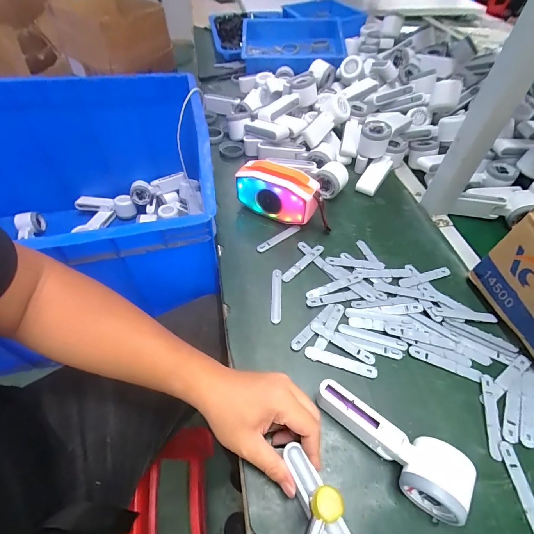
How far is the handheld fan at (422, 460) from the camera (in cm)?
32.5
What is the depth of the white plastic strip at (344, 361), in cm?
40.3
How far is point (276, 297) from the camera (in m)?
0.452
